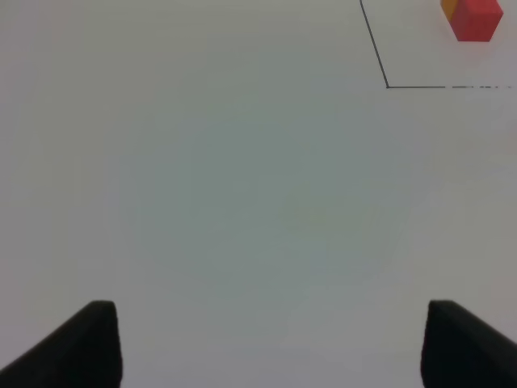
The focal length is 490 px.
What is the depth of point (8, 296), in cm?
36.0
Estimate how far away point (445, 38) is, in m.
0.58
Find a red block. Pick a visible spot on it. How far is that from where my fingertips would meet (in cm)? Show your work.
Where the fingertips would meet: pixel (276, 316), depth ≈ 12.4 cm
Red block: pixel (477, 18), depth ≈ 55.3 cm
Ahead = object depth − fingertip depth = 55.3 − 12.4 = 42.9 cm
Right of the fingertips ≈ 23.6 cm
Down from the fingertips ≈ -23.0 cm
Total distance = √(ahead² + right² + down²) = √(42.9² + 23.6² + (-23.0)²) = 54.1 cm
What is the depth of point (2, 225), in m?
0.40
